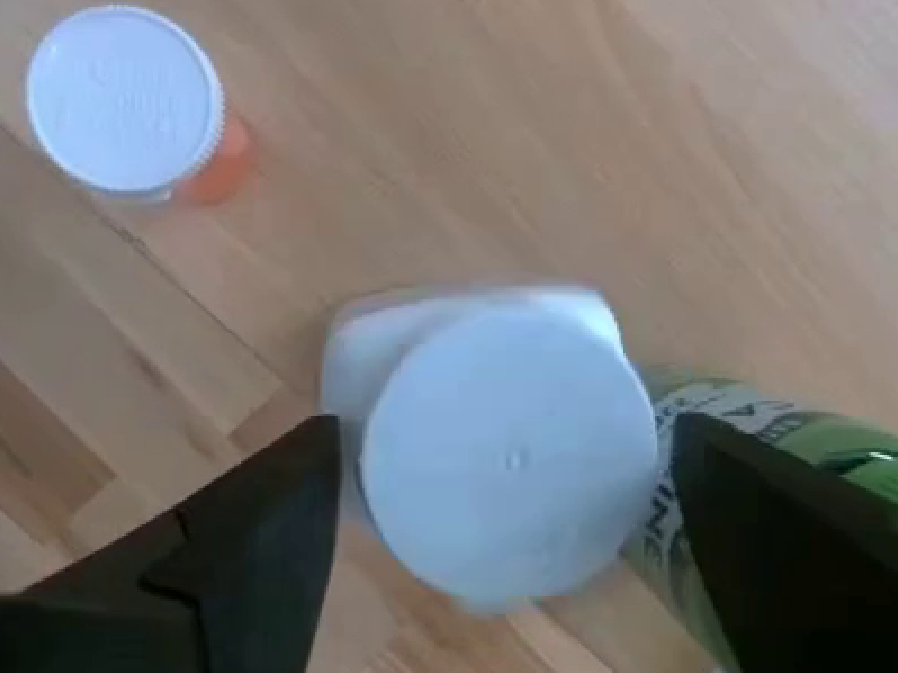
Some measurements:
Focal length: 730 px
to get to the green bottle, which way does the gripper go and how far on each axis
I need it in cm. It needs 4.8 cm right, 0.1 cm down and 0.1 cm forward.
